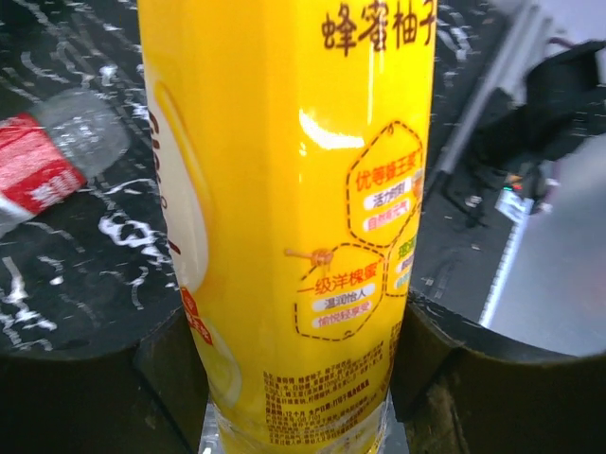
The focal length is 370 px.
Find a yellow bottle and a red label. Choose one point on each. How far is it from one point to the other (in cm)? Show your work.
Yellow bottle: at (291, 103), depth ≈ 5.8 cm
Red label: at (39, 177), depth ≈ 24.7 cm
Difference across the image ≈ 17.8 cm
Depth difference = 24.7 - 5.8 = 18.9 cm
Total distance = sqrt(difference across the image^2 + depth difference^2) = sqrt(17.8^2 + 18.9^2) = 26.0 cm
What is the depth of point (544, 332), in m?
0.432
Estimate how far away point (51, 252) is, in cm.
28.6
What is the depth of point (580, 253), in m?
0.483
